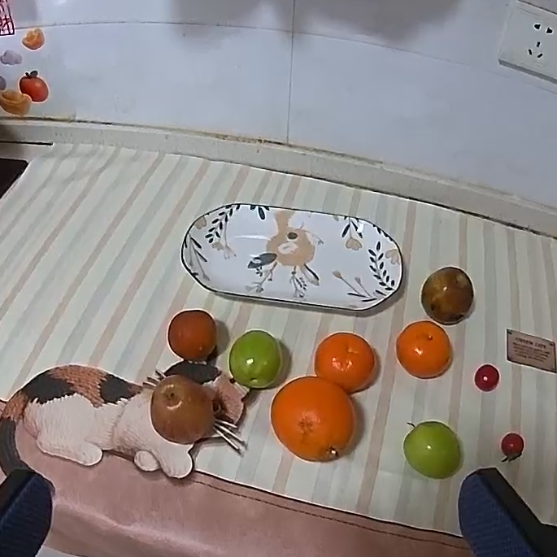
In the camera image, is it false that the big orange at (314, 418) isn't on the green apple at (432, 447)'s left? yes
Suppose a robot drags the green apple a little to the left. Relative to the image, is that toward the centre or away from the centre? toward the centre
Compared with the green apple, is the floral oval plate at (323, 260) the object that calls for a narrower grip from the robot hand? no
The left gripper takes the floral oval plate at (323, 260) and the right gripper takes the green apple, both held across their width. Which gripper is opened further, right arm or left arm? left arm
